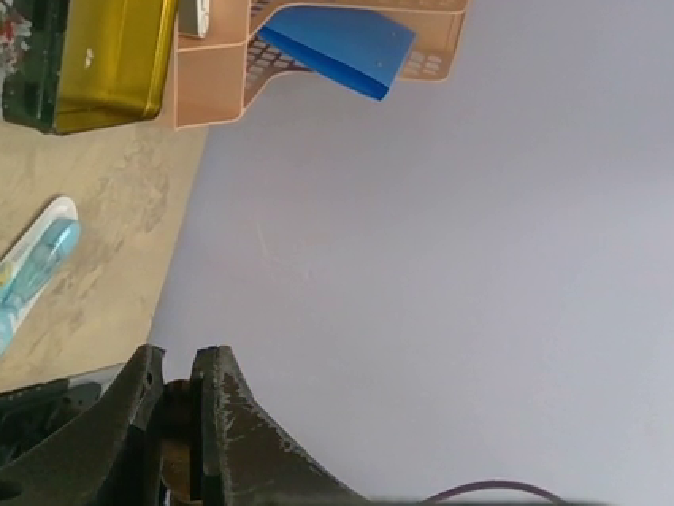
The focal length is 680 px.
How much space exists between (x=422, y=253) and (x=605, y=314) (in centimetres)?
22.0

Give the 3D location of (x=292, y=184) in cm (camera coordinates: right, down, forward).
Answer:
(-6.3, -9.1, 91.1)

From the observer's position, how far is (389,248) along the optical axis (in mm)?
893

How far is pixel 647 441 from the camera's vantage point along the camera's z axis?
0.850m

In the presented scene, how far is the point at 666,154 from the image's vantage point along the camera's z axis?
0.861m

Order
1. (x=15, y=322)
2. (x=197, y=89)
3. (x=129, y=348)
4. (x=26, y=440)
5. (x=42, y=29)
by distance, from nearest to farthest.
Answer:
(x=42, y=29) → (x=15, y=322) → (x=26, y=440) → (x=197, y=89) → (x=129, y=348)

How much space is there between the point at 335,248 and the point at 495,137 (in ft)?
0.790

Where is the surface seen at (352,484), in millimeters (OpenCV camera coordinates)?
(16, 294, 886)

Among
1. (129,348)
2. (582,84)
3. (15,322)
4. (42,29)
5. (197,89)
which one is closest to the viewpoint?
(42,29)

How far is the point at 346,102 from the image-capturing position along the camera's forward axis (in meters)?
0.907

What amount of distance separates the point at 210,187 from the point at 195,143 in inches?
3.91

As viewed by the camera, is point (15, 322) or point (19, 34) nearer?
point (19, 34)

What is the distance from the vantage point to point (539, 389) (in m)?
0.865

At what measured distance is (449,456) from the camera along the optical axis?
0.874 m

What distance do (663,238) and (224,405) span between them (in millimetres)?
848

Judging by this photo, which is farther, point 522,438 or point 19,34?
point 522,438

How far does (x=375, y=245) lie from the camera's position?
89.5cm

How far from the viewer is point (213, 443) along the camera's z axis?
0.298ft

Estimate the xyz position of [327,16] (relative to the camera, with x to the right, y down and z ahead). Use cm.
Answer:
(-1.4, -27.5, 79.5)

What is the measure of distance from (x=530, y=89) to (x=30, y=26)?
0.642 m

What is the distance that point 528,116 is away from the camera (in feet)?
2.889

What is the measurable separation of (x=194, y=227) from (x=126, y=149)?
0.278m

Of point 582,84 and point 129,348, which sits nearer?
point 129,348
